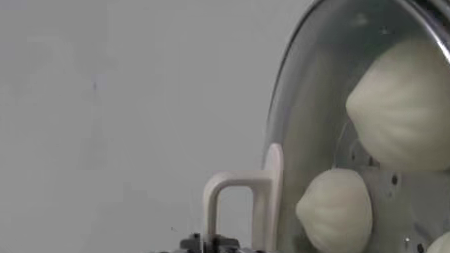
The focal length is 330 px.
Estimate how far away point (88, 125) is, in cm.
54.2
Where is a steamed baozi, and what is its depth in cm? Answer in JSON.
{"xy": [412, 102], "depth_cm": 16.4}
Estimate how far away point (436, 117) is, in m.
0.165
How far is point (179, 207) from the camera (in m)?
0.556
